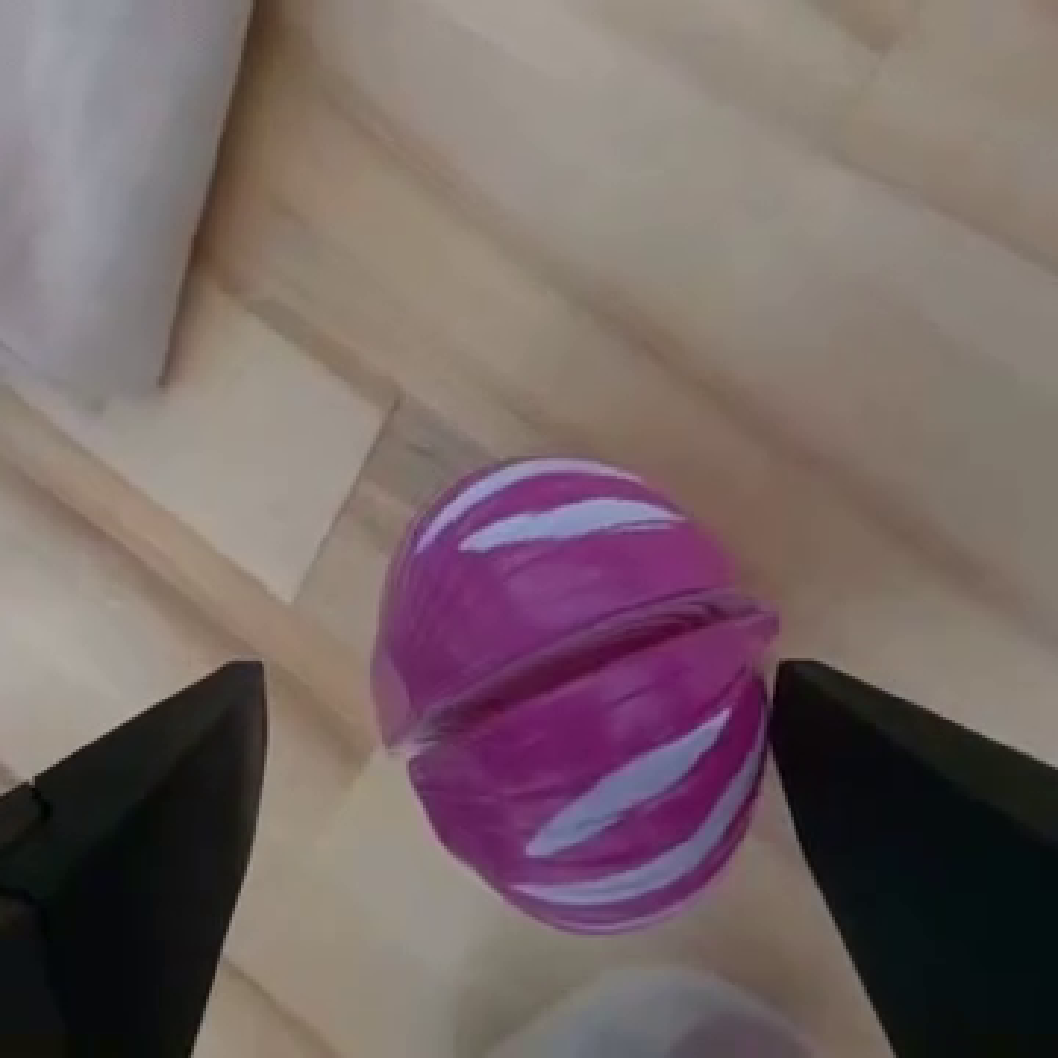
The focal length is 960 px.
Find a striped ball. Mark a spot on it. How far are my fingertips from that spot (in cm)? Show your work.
Where the fingertips would meet: at (540, 701), depth ≈ 10.9 cm
Striped ball: at (574, 642), depth ≈ 8.9 cm
Ahead = object depth − fingertip depth = 8.9 − 10.9 = -2.0 cm
Right of the fingertips ≈ 0.1 cm
Down from the fingertips ≈ -0.9 cm
Straight-line distance = √(ahead² + right² + down²) = √((-2.0)² + 0.1² + (-0.9)²) = 2.2 cm
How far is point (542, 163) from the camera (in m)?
0.12
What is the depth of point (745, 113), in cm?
10.8
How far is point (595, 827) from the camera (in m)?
0.09
